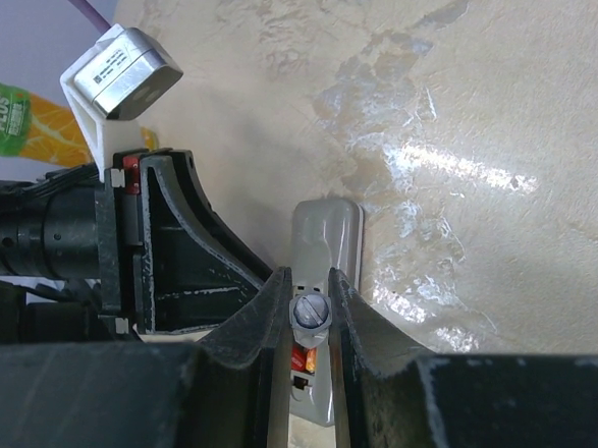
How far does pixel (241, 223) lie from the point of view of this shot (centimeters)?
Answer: Approximately 32.4 cm.
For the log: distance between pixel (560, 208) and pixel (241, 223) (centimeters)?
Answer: About 22.2 cm, straight-line.
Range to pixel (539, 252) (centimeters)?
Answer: The depth is 17.4 cm.
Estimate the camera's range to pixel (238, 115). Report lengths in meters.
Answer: About 0.347 m from the camera.
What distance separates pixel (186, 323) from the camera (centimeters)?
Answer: Somewhere near 23.3 cm.
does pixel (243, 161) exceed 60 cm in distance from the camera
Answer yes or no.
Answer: No.
